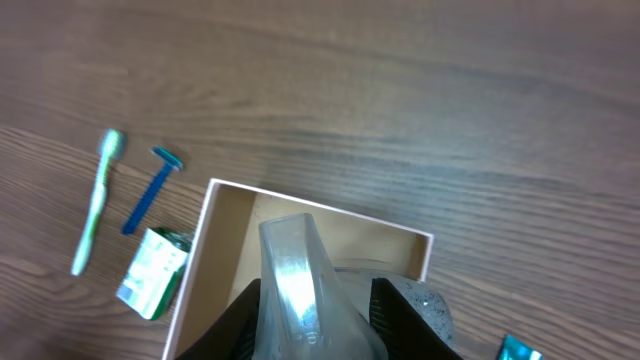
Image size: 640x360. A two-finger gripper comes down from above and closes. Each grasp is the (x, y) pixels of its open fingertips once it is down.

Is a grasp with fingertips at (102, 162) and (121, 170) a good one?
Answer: Yes

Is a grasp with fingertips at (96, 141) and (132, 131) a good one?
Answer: No

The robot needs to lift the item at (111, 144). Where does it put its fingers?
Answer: [[98, 149], [123, 181]]

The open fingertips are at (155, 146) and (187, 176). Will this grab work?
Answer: Yes

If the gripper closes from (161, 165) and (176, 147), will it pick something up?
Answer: Yes

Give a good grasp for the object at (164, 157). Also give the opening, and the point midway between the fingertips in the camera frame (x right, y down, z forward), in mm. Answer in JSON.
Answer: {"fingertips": [[164, 168], [180, 148]], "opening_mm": 33, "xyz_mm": [-177, -25, 397]}

